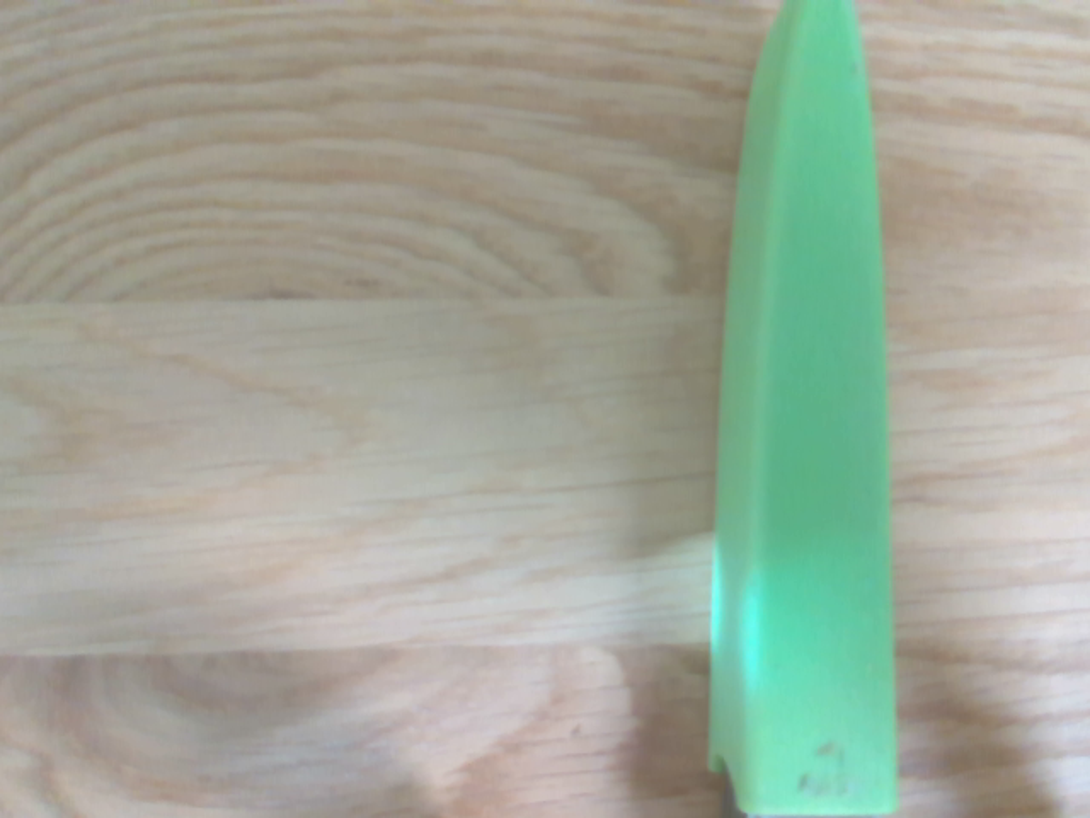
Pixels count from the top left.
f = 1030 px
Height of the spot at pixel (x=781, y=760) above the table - 0.023 metres
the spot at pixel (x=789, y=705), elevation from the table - 0.024 metres
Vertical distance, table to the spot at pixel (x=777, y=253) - 0.027 metres
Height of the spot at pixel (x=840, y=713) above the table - 0.023 metres
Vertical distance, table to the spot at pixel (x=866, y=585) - 0.025 metres
